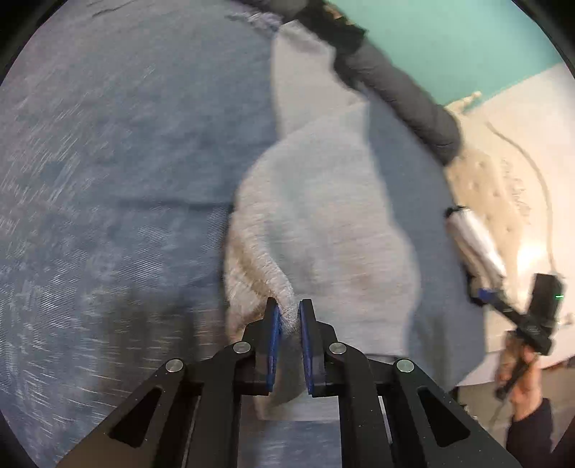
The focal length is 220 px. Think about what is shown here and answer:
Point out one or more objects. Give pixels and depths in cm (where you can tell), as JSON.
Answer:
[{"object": "bed", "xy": [107, 162], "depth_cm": 12.9}, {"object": "teal wall", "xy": [449, 43]}, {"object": "grey garment", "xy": [323, 223]}]

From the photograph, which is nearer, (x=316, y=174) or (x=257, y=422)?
(x=257, y=422)

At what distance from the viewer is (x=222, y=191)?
196 mm

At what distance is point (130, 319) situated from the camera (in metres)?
0.113

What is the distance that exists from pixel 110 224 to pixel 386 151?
2.023ft

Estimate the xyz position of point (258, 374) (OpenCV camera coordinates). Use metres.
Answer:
(-0.009, 0.041, 0.062)

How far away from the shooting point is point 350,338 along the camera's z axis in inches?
6.10

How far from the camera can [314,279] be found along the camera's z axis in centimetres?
16.4

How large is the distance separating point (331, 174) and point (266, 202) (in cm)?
8.0

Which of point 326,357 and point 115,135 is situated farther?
point 115,135

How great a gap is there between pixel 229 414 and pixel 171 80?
11.98 inches

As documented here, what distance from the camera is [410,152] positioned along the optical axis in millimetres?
710

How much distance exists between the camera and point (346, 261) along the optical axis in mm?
174

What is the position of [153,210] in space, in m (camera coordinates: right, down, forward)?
(-0.106, -0.027, 0.150)

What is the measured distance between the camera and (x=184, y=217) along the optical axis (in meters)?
0.166

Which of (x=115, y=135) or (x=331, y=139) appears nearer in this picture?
(x=115, y=135)

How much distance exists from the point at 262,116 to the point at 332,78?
29.4cm

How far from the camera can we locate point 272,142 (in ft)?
0.836
